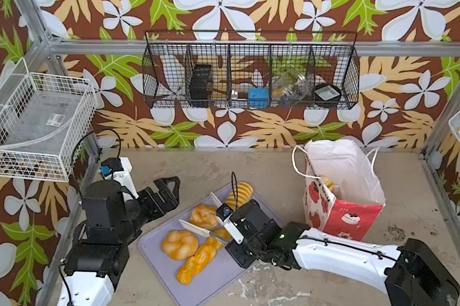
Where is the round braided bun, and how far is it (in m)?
(178, 245), 0.960 m
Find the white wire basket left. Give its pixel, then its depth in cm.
(38, 123), 81.0 cm
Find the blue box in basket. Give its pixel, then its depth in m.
(257, 97), 0.969 m
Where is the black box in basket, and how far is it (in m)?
(199, 82), 1.028 m
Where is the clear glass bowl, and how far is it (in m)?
(291, 87), 0.978 m
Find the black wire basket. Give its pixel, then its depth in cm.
(188, 70), 99.4 cm
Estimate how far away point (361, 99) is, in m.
1.122
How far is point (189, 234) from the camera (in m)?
0.975
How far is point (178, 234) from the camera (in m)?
0.981
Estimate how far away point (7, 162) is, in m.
0.706
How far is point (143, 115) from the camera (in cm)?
117.6
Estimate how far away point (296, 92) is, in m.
0.965
